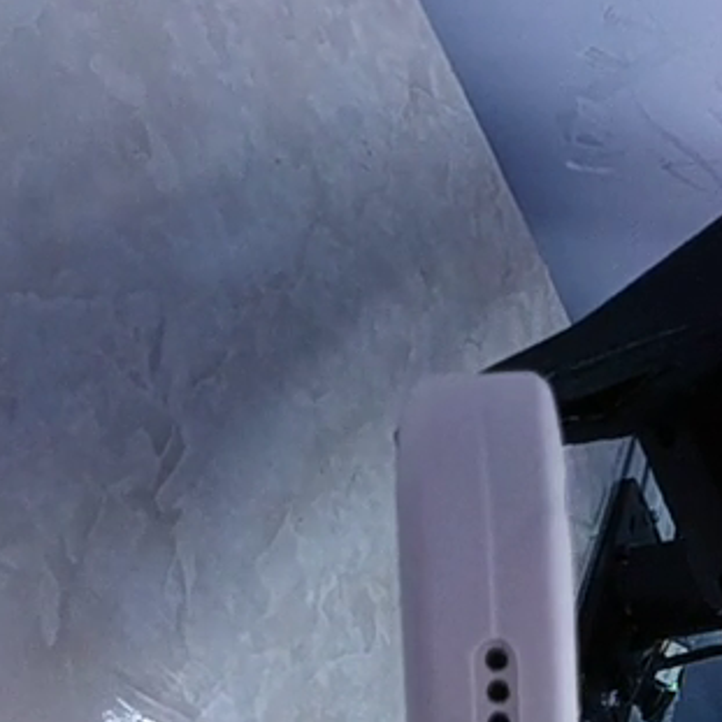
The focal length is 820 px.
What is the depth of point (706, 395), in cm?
17.9
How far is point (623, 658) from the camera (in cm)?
46.2
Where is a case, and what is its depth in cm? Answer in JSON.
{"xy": [488, 637], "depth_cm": 5.4}
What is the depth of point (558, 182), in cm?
62.0
